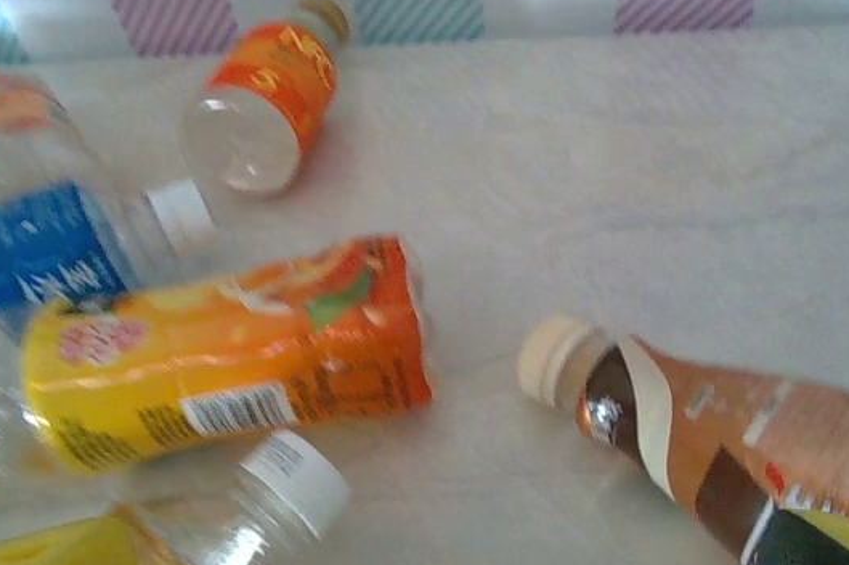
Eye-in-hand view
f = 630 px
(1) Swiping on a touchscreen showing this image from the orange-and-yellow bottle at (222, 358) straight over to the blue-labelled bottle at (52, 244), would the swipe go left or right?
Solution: left
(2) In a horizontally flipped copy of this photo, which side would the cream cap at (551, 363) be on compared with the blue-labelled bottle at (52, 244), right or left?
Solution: left
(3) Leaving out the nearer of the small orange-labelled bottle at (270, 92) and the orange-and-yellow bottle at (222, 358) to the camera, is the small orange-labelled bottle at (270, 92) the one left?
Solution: yes
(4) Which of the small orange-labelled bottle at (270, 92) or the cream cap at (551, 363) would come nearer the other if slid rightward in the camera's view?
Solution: the small orange-labelled bottle
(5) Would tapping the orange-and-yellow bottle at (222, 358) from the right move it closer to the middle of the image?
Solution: no
